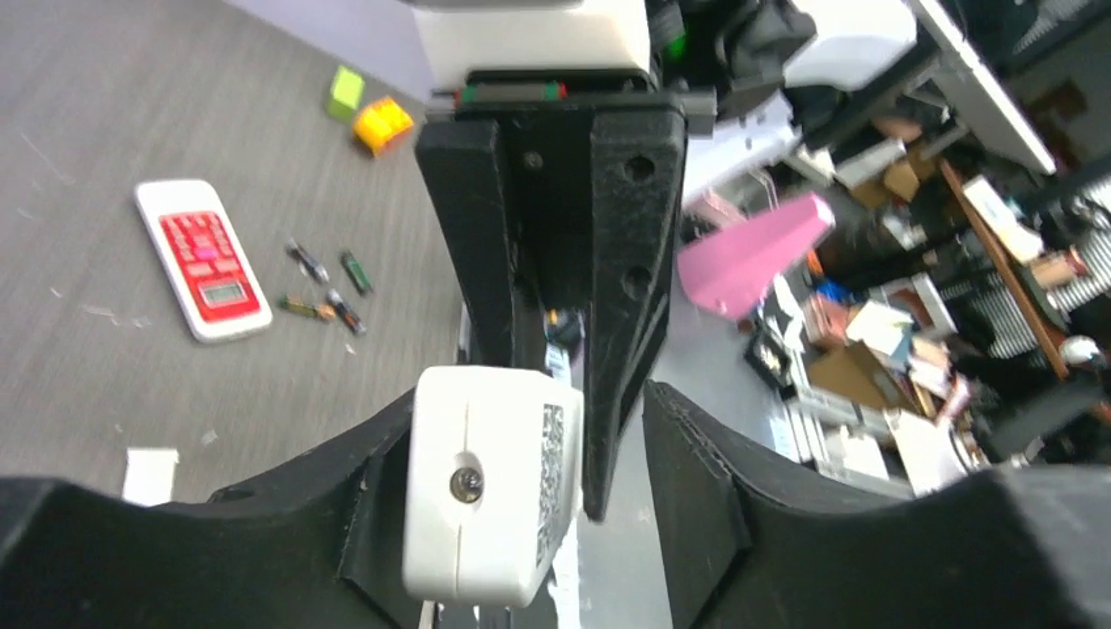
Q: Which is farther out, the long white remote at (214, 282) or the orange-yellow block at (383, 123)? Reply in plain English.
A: Comparing the orange-yellow block at (383, 123) and the long white remote at (214, 282), the more distant object is the orange-yellow block.
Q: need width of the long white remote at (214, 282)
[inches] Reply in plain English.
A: The long white remote at (214, 282) is approximately 2.2 inches in width.
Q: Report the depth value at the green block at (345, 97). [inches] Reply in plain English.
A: The camera is separated from the green block at (345, 97) by 22.9 inches.
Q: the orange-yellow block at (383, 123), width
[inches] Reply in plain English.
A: The estimated width of the orange-yellow block at (383, 123) is 2.2 inches.
